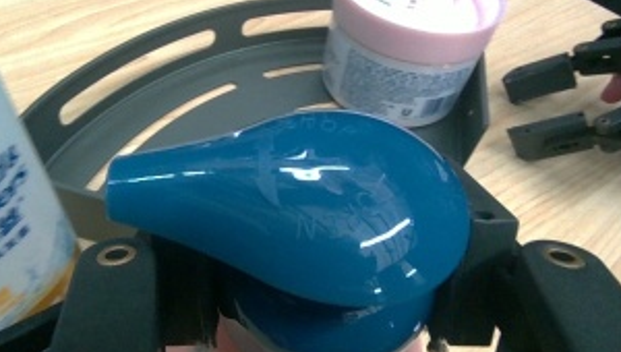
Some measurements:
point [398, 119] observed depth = 11.0 inches
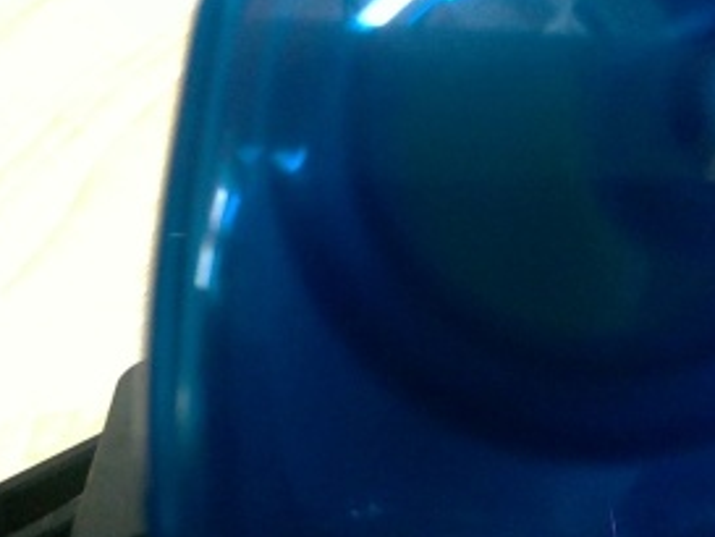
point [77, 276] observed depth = 7.7 inches
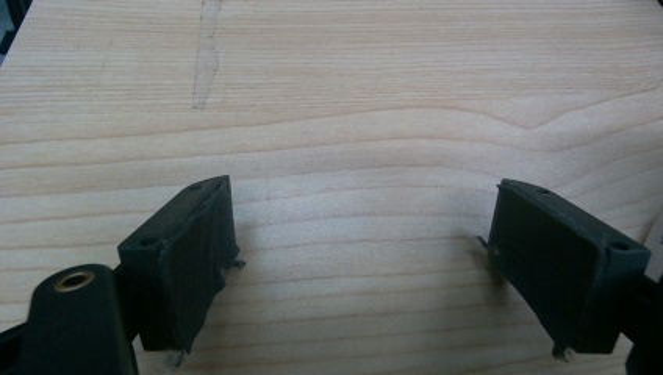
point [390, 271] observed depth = 4.0 inches
